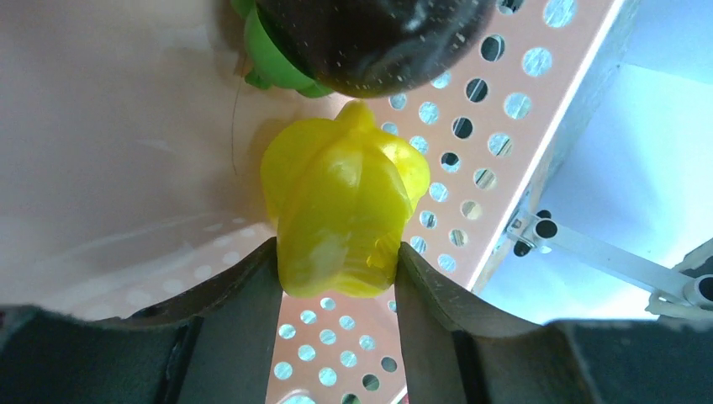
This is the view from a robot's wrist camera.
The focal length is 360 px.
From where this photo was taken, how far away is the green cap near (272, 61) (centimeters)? It's 8.9 centimeters away.
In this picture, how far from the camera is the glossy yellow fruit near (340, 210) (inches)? Roughly 4.3 inches from the viewpoint.
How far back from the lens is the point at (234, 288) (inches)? 3.6 inches, roughly.
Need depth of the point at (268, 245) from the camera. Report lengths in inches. Somewhere near 5.1 inches.
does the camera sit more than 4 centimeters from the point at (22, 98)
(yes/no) yes
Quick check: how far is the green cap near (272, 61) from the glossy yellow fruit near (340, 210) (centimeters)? About 4.5 centimeters apart.
